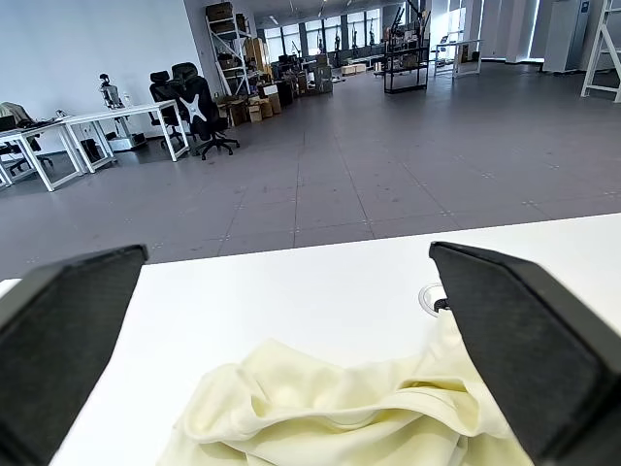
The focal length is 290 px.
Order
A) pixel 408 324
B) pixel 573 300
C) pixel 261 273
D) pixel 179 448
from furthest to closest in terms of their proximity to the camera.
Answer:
pixel 261 273 > pixel 408 324 > pixel 179 448 > pixel 573 300

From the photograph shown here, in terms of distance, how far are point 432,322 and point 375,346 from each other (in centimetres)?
7.4

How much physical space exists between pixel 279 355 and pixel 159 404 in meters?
0.127

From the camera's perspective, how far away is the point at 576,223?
448 millimetres

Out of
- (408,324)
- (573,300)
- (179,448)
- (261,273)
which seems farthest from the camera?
(261,273)

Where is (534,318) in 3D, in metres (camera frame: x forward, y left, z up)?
(0.057, -0.043, -0.014)

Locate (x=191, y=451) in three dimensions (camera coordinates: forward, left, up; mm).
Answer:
(249, 101, -175)

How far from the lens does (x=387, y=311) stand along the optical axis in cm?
35.9

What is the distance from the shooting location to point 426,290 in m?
0.378

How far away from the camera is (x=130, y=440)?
26.6 cm

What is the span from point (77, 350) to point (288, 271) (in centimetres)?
39.1

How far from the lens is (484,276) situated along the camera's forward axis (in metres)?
0.072

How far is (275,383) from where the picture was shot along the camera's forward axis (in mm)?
294

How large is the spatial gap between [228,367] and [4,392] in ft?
0.940

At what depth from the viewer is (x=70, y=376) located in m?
0.062

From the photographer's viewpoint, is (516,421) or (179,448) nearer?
(516,421)

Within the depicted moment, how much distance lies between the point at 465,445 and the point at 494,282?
22.0cm

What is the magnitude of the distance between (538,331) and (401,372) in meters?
0.254

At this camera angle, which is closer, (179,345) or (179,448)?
(179,448)

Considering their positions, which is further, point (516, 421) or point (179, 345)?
point (179, 345)

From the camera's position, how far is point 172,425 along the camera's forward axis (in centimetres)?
27.3

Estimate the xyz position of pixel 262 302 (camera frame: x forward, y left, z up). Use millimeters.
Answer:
(406, 67, -79)

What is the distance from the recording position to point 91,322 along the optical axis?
72 millimetres
